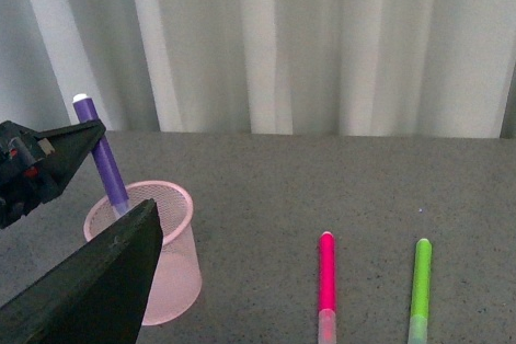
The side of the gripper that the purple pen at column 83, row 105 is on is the left.
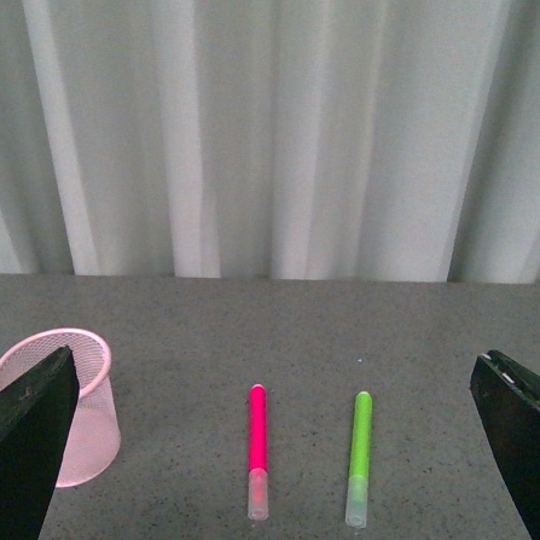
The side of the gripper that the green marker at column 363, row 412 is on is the right.
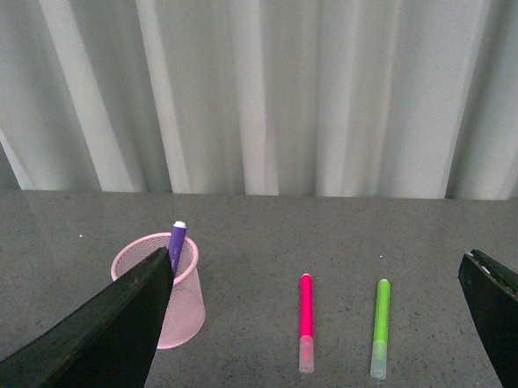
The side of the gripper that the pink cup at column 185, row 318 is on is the left.
